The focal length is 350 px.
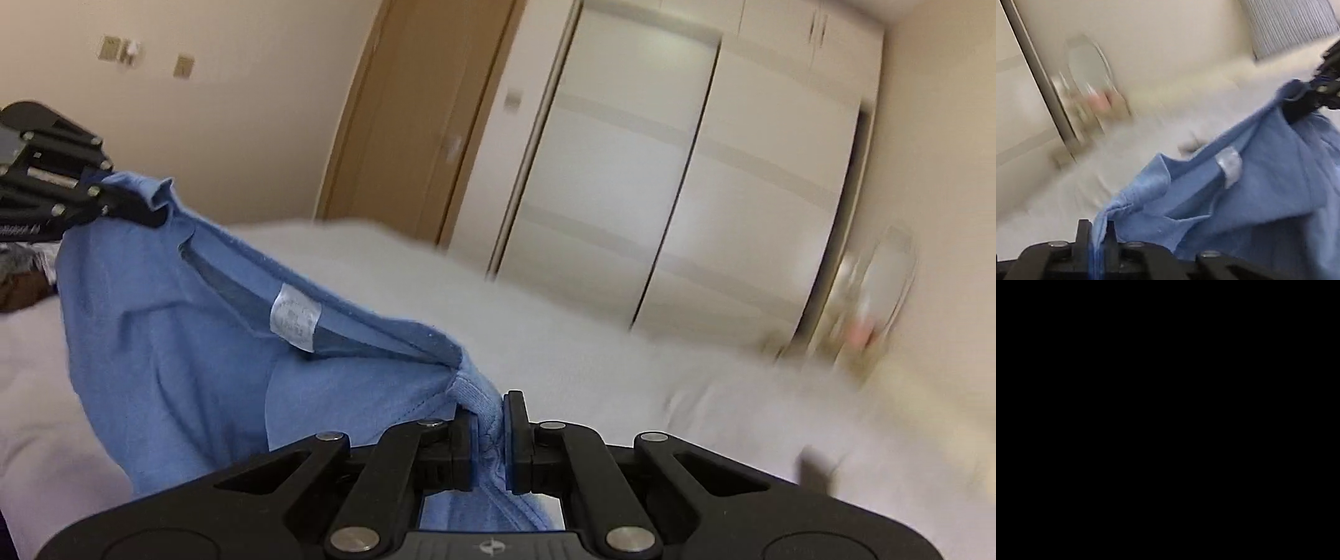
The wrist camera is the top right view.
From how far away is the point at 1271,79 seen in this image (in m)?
1.326

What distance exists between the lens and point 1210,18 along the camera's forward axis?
1.642m

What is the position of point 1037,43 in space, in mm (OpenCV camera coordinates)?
(-994, -763, 2541)

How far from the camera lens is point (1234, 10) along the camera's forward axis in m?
1.550

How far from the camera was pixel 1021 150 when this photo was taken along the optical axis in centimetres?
239.7

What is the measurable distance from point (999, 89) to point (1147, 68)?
46.15 inches

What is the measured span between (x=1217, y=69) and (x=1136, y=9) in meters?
0.624

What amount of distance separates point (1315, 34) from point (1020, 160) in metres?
2.059

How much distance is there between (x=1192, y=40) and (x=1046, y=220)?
1.123m

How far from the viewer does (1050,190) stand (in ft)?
4.820

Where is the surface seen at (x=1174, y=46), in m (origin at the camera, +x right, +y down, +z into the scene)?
(0.043, -0.488, 1.829)

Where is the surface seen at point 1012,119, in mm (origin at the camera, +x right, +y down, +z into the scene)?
(-1126, -151, 2388)

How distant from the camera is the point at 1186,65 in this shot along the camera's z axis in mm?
1816

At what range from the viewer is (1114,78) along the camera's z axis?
2.181 m

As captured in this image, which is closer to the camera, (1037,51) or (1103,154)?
(1103,154)

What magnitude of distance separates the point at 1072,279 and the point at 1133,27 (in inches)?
78.04

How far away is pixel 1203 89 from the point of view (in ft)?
5.441

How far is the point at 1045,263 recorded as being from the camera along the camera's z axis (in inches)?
3.39

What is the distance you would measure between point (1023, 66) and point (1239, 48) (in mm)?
1728
